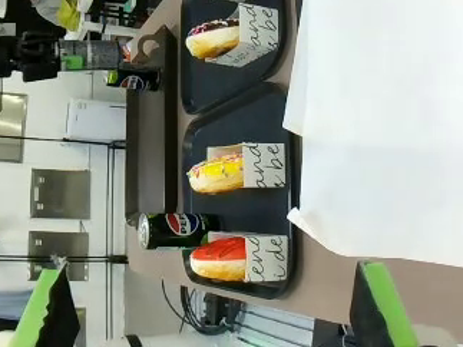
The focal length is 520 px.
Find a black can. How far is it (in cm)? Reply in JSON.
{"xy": [162, 231], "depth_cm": 72.7}
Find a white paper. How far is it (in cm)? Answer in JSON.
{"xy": [443, 112], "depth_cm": 36.7}
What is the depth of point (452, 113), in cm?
35.8
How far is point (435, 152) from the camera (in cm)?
37.8
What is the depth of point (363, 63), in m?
0.448
